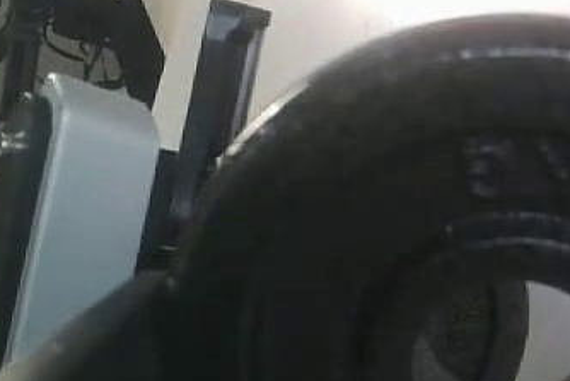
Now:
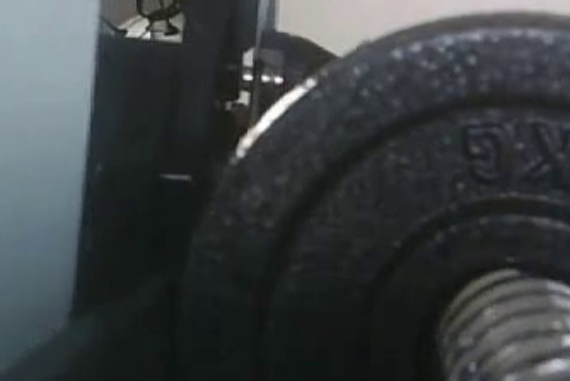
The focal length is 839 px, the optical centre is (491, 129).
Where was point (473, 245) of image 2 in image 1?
moved
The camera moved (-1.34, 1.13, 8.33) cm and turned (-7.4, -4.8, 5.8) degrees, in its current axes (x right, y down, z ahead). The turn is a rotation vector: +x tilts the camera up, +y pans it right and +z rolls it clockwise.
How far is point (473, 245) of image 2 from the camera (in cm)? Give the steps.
Same point in image 1: it moved, so can't triangulate
Depth by eye: about 9.2 cm
